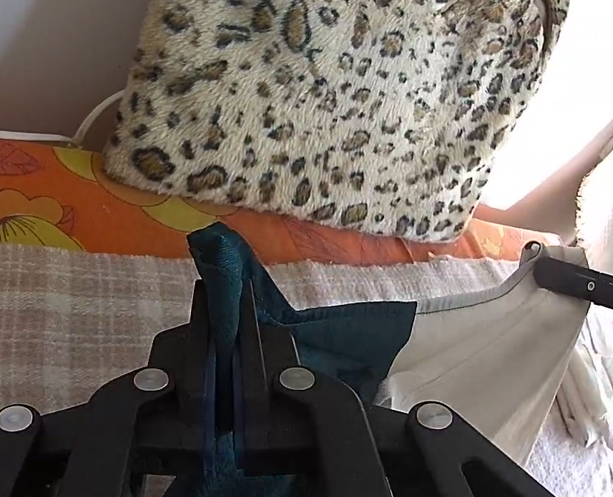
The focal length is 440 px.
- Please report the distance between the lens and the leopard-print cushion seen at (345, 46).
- Roughly 273 mm
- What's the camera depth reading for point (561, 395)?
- Roughly 396 mm
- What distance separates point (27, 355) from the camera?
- Roughly 166 mm
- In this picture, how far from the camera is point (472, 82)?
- Roughly 344 mm
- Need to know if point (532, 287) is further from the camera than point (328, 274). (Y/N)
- N
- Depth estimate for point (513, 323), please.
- Roughly 245 mm
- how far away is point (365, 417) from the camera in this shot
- Roughly 77 mm
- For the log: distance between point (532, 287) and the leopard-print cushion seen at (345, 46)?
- Roughly 201 mm
